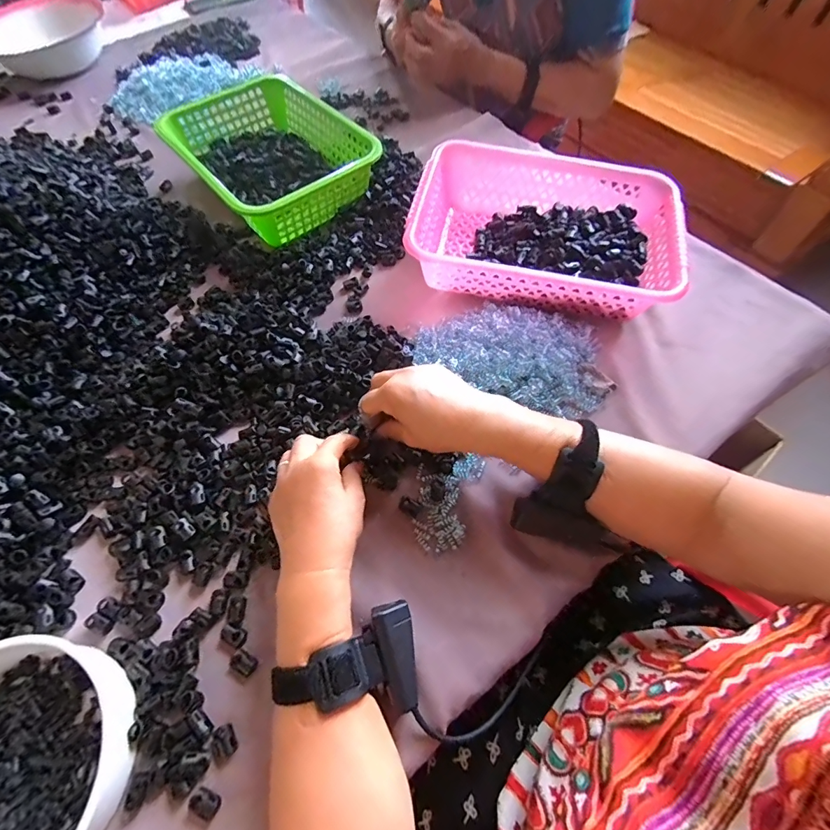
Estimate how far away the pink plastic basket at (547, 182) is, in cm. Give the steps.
Edge pixels: (406, 217), (688, 260)
Actual size ≈ 35.9 cm
Size in the image = √((688 − 406)² + (260 − 217)²) = 285 px
Focal length ≈ 410 px
Distance = focal length × actual size / size in the image = 410 × 35.9 / 285 = 51.6 cm
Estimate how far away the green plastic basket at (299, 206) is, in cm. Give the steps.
Edge pixels: (201, 98), (326, 222)
Actual size ≈ 26.4 cm
Size in the image = √((326 − 201)² + (222 − 98)²) = 176 px
Distance = focal length × actual size / size in the image = 410 × 26.4 / 176 = 61.5 cm
